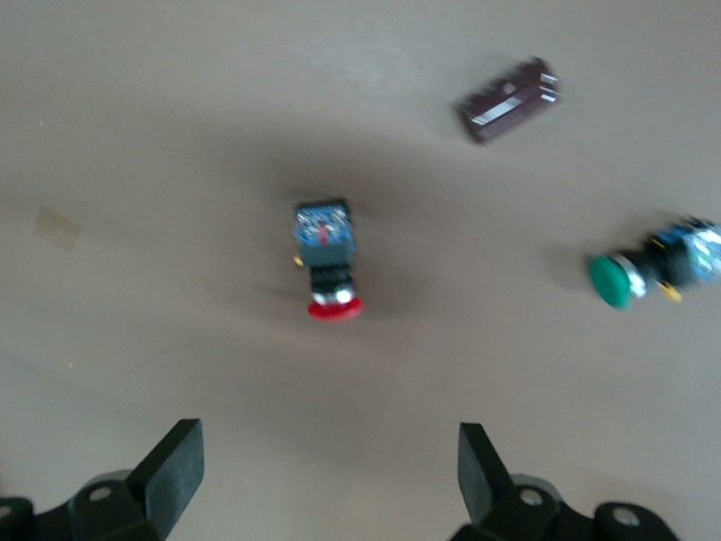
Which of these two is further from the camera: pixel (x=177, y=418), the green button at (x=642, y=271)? pixel (x=177, y=418)
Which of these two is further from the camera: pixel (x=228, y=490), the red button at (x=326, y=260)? pixel (x=228, y=490)
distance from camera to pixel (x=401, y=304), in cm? 32.4 cm
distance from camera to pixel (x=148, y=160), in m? 0.291 m
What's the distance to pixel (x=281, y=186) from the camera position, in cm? 29.5 cm
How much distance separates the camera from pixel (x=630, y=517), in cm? 9.4 cm
